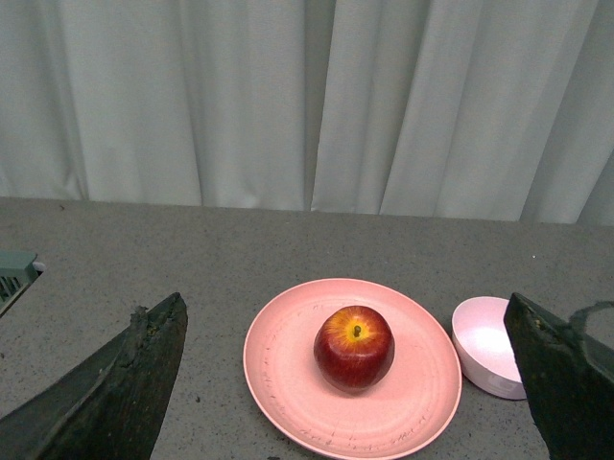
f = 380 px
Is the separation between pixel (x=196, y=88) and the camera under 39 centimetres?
no

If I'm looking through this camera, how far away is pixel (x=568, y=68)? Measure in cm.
That's 57.1 centimetres.

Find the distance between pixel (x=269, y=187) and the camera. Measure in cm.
Somewhere near 68.2 centimetres.

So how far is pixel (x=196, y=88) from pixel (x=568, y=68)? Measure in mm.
About 570 millimetres, straight-line.

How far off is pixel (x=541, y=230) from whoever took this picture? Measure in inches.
Maybe 27.6 inches.

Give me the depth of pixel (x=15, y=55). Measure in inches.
22.2 inches or so.

